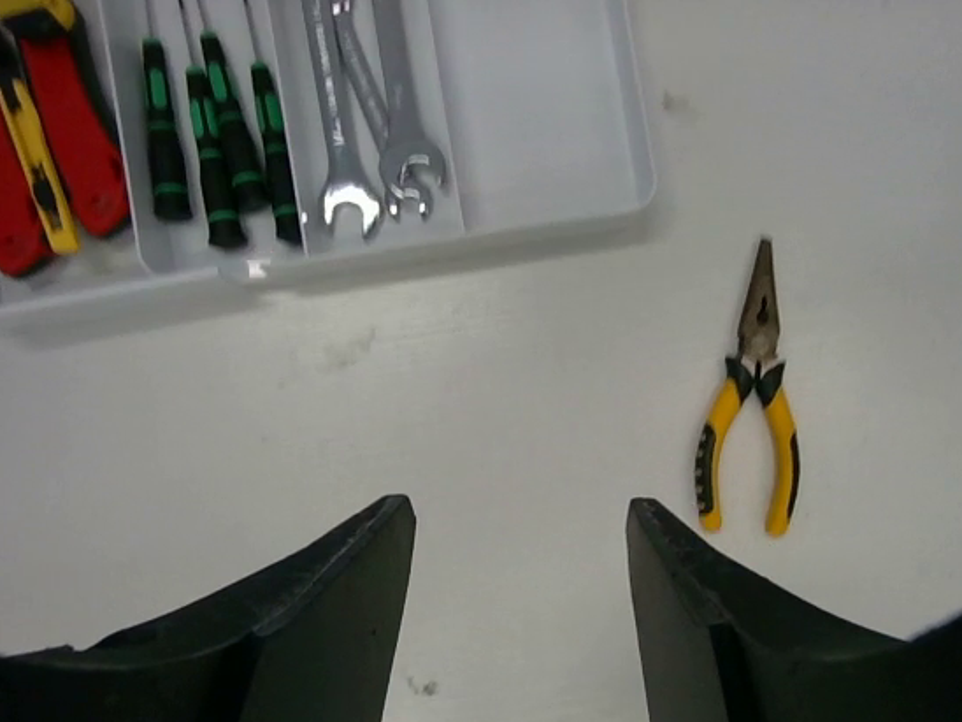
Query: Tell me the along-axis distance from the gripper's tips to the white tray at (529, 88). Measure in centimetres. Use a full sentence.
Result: The axial distance from the jaws to the white tray is 30.6 cm.
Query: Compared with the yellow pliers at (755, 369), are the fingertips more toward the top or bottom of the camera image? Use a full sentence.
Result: The fingertips are nearer the bottom of the camera image than the yellow pliers at (755, 369).
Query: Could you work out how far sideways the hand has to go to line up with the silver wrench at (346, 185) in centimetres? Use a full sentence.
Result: The side offset from the fingertips to the silver wrench at (346, 185) works out to 10.2 cm to the left.
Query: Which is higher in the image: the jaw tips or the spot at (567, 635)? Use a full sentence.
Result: In the image, the jaw tips appear higher than the spot at (567, 635).
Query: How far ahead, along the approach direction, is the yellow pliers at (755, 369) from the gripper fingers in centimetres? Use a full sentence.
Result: In the gripper's forward direction, the gap from the tips to the yellow pliers at (755, 369) measures 18.5 cm.
